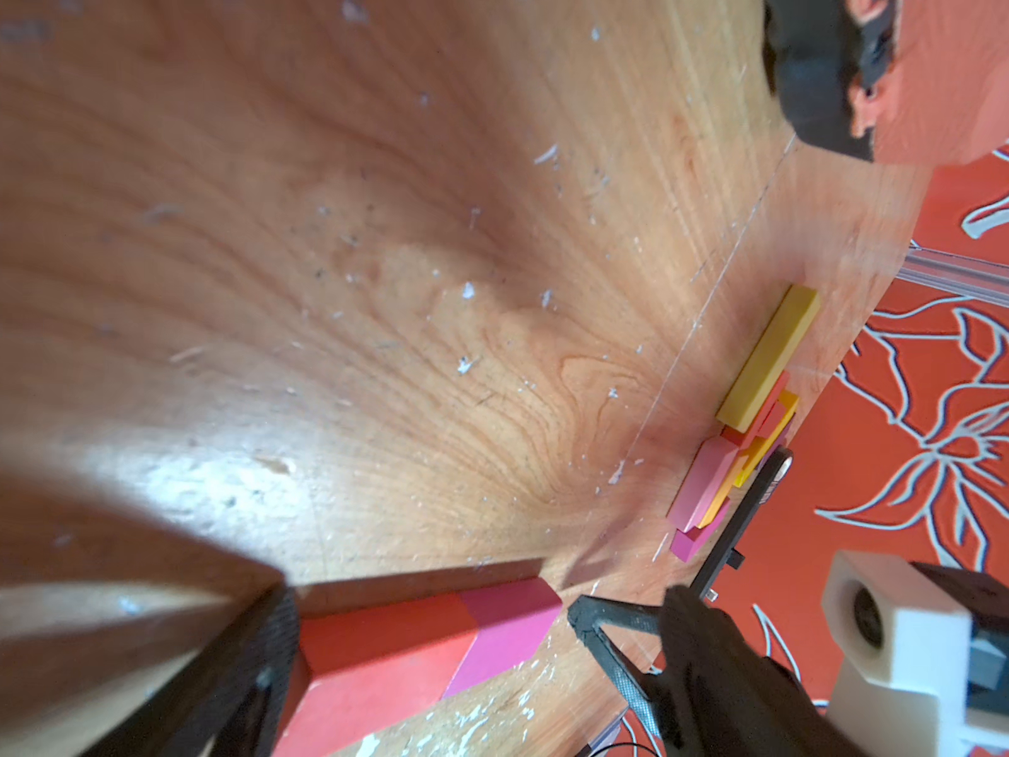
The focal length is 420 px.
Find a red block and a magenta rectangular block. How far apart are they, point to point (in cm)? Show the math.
Red block: pixel (384, 655), depth ≈ 10.6 cm
Magenta rectangular block: pixel (716, 453), depth ≈ 27.3 cm
Offset across the image ≈ 17.9 cm
Depth offset = 27.3 - 10.6 = 16.7 cm
Total distance = sqrt(offset across the image^2 + depth offset^2) = sqrt(17.9^2 + 16.7^2) = 24.5 cm
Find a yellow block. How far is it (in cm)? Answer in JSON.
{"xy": [801, 303], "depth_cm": 25.2}
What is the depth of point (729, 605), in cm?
66.1
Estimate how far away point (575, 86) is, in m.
0.09
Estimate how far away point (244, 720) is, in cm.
8.2
